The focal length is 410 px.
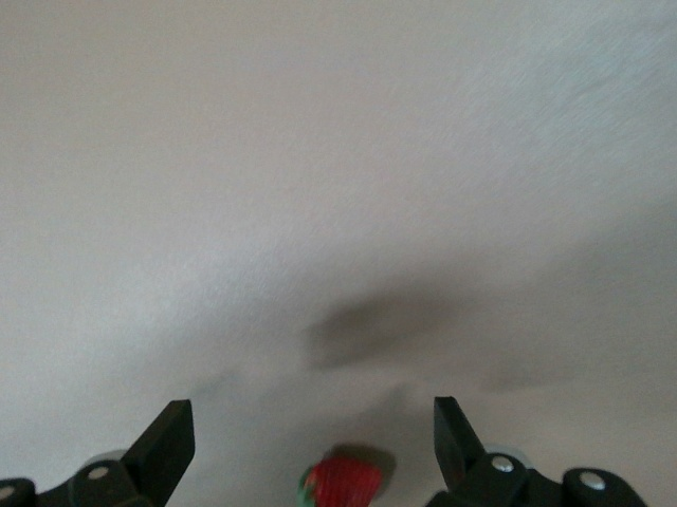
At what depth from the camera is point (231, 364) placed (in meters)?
0.202

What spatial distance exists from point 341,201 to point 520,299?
0.086 metres

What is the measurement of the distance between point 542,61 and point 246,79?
0.121 meters

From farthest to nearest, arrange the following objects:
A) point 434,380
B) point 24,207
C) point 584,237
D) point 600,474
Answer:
point 24,207 → point 434,380 → point 584,237 → point 600,474

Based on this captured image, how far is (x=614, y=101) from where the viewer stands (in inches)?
5.92

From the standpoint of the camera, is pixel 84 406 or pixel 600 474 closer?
pixel 600 474

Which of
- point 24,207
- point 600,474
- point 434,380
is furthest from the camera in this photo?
point 24,207

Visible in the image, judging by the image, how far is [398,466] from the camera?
18.8cm

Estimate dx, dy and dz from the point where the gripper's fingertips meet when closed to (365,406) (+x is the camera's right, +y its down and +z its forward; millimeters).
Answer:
(22, 10, 25)

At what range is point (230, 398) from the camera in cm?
20.5

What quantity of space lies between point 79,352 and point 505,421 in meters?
0.221

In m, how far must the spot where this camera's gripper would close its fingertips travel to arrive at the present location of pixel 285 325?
0.042

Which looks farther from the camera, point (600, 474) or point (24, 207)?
point (24, 207)

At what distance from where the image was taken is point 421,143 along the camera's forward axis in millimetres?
169

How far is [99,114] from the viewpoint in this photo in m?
0.200

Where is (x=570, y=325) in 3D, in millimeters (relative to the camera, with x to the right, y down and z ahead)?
(92, 29, 164)

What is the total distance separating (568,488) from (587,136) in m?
0.123

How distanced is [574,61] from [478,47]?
0.036 metres

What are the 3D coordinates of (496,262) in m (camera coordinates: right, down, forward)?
(0.064, 0.003, 0.168)

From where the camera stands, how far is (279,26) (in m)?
0.174

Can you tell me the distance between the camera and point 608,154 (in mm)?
153

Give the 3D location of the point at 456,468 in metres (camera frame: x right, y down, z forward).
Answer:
(0.034, 0.062, 0.119)

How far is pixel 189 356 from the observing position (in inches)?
8.15

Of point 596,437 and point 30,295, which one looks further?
point 30,295

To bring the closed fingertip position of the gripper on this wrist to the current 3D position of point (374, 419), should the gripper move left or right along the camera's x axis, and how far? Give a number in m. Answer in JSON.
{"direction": "right", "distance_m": 0.026}

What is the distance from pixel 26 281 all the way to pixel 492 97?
253 mm

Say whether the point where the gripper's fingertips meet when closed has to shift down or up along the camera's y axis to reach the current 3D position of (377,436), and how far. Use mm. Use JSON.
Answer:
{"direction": "down", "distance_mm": 24}
